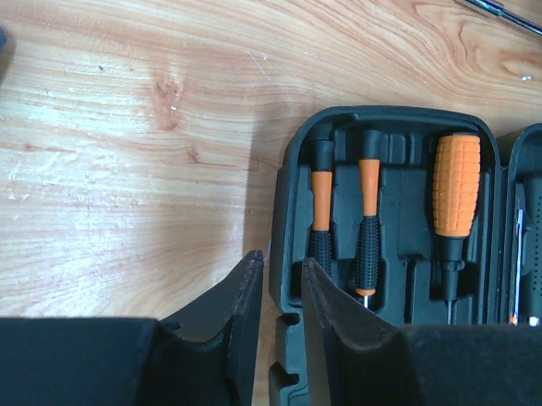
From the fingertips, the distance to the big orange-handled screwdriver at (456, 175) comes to 13 centimeters.
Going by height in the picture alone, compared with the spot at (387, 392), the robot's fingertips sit higher.
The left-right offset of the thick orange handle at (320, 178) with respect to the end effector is 2 centimeters to the right.
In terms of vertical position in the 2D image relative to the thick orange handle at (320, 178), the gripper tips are further down.
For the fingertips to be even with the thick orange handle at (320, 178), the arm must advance 6 centimeters.
